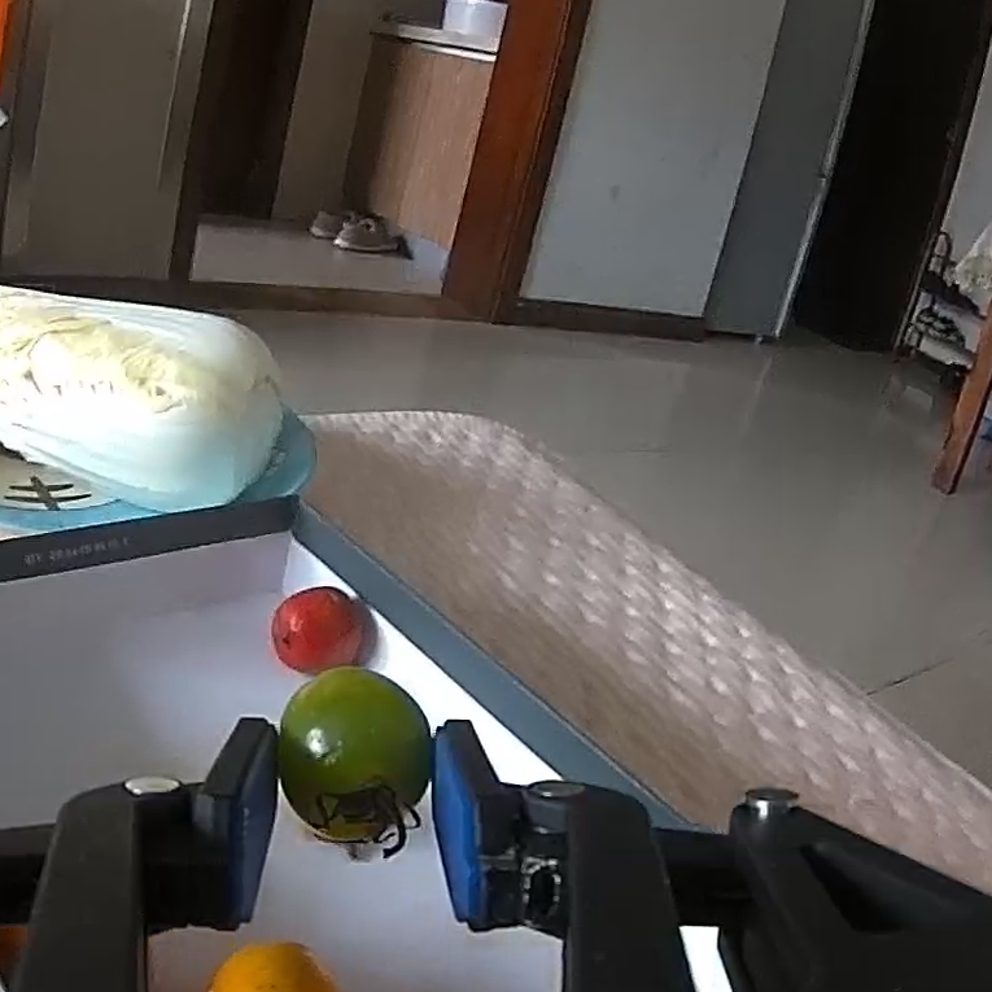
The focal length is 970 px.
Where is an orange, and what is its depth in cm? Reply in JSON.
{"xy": [272, 978], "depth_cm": 19.3}
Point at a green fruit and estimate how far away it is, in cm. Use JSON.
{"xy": [357, 755], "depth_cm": 14.5}
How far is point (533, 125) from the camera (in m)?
2.48
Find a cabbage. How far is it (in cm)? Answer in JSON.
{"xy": [88, 385], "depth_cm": 38.6}
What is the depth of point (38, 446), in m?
0.40
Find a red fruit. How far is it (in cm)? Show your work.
Pixel: (318, 628)
Endpoints: (271, 642), (368, 616)
Size in the image = sqrt((368 - 271)^2 + (642 - 616)^2) = 100 px
Actual size: about 3.5 cm
Depth = focal length * actual size / size in the image = 970 * 3.5 / 100 = 34.0 cm
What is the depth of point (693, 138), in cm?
272.3
